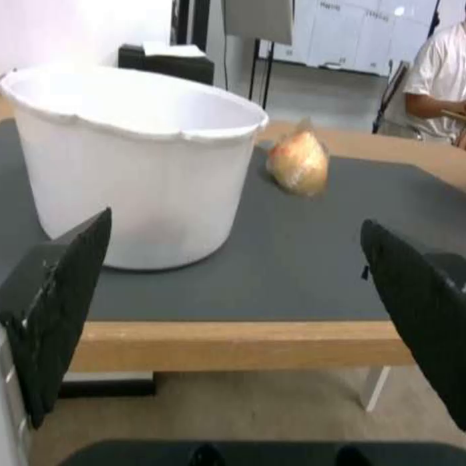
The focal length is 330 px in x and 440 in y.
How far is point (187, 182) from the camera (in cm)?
25.4
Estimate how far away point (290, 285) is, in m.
0.296
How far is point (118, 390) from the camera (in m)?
1.135
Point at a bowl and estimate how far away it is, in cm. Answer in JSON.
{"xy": [136, 161], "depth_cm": 23.1}
